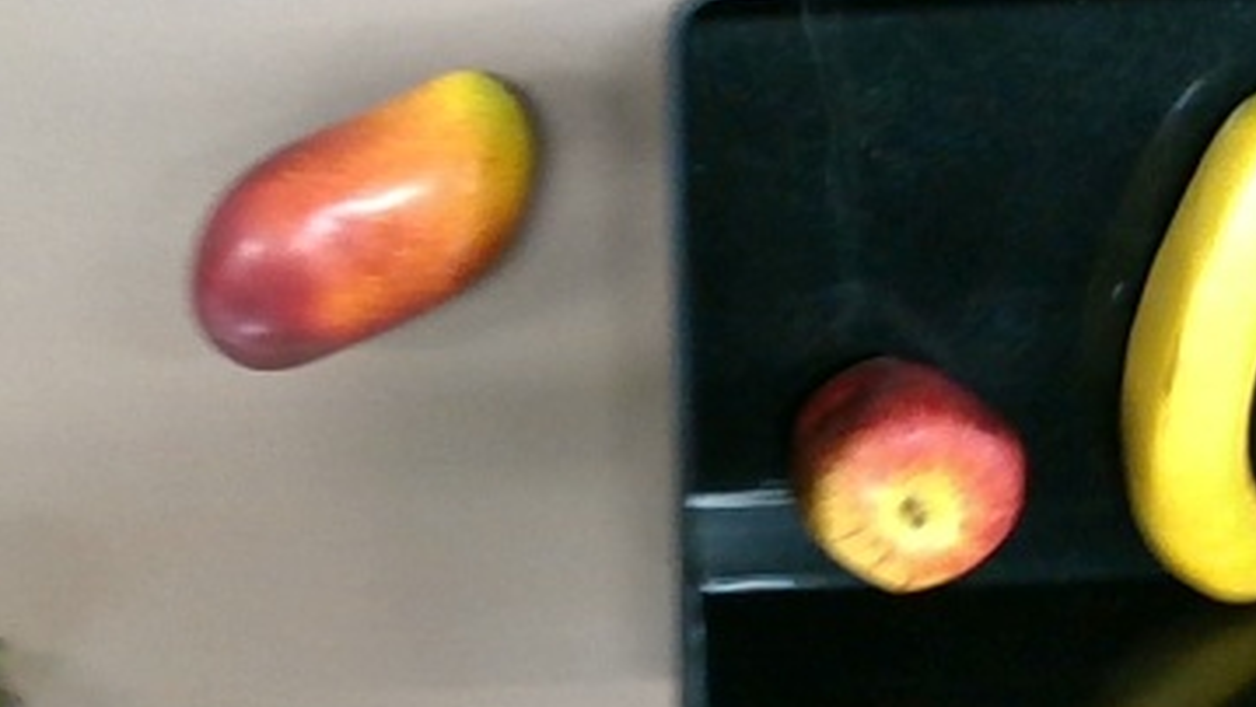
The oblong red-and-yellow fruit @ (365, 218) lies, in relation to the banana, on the left side of it in the image.
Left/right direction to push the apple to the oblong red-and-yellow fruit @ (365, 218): left.
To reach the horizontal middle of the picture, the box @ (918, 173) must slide left.
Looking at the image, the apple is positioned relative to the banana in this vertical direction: down.
